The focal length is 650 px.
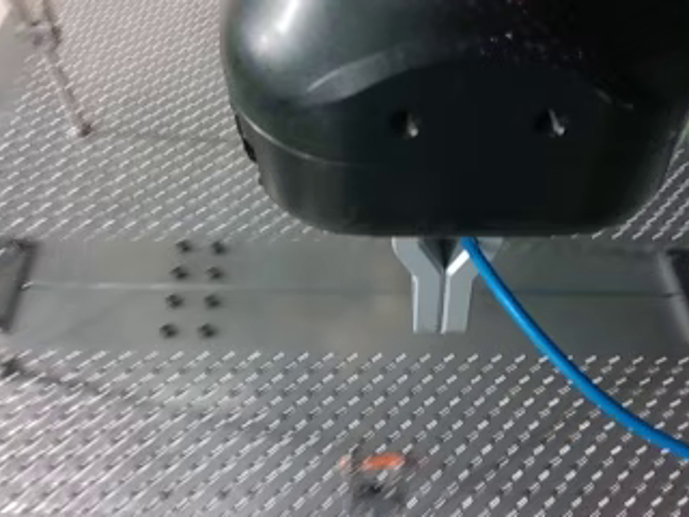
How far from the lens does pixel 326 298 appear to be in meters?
0.571

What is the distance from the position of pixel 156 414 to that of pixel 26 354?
0.393ft

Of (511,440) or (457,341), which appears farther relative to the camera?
(457,341)

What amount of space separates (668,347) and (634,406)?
0.228ft

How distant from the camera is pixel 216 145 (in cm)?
69.0

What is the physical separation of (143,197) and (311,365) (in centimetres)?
24.6

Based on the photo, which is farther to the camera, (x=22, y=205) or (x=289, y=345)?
(x=22, y=205)

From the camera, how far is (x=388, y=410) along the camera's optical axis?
1.657 ft

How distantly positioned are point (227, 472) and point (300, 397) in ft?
0.252

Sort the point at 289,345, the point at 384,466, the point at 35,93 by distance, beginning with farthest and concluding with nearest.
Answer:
the point at 35,93 > the point at 289,345 > the point at 384,466

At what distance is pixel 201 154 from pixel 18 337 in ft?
0.809

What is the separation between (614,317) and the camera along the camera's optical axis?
56.1 cm

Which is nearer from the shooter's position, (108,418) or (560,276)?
(108,418)

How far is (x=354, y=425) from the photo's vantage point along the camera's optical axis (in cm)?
49.7

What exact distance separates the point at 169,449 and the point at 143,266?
0.576ft

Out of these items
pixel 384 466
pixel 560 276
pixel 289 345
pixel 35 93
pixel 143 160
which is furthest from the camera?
pixel 35 93

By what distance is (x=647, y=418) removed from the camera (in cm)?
50.2

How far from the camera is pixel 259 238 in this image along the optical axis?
0.613 meters

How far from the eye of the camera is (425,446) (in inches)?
19.17

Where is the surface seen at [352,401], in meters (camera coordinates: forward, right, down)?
(0.510, 0.006, 0.112)

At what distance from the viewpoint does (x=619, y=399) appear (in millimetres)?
513

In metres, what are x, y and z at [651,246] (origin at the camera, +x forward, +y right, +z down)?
(0.614, 0.295, -0.012)

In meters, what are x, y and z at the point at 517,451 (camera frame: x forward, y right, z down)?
(0.484, 0.131, 0.146)
